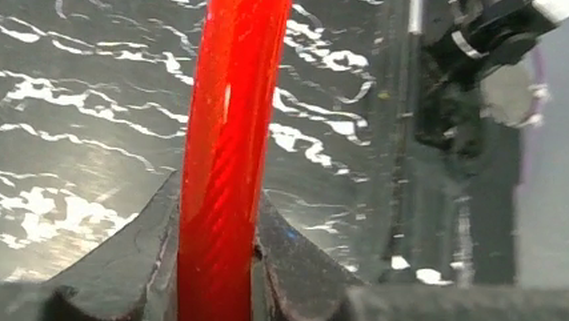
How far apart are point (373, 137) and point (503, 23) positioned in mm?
154

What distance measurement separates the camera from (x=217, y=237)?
90mm

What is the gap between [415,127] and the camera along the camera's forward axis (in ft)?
1.940

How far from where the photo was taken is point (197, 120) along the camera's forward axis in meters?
0.088

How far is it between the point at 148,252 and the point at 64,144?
0.424 meters

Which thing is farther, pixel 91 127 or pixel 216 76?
pixel 91 127

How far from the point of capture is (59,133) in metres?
0.480

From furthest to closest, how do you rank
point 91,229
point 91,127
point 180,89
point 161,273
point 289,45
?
point 289,45 → point 180,89 → point 91,127 → point 91,229 → point 161,273

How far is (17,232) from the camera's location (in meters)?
0.442

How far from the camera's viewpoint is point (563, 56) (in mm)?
686

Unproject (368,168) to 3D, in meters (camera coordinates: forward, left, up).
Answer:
(0.559, -0.077, -0.007)

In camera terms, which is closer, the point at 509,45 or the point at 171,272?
the point at 171,272

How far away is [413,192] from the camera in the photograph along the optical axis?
56.3 centimetres

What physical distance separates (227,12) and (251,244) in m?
0.037

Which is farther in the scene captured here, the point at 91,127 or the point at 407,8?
the point at 407,8

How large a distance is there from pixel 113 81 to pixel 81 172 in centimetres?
9.2

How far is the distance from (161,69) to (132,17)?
64mm

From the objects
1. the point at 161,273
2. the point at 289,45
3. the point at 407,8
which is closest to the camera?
the point at 161,273

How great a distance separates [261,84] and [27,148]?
0.436m

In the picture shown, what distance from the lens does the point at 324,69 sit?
1.922ft

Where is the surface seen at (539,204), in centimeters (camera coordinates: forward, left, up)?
(59.7, -24.7, -4.2)

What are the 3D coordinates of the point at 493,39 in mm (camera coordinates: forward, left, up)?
(526, -184, 108)

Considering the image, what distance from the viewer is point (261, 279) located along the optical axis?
0.286 feet
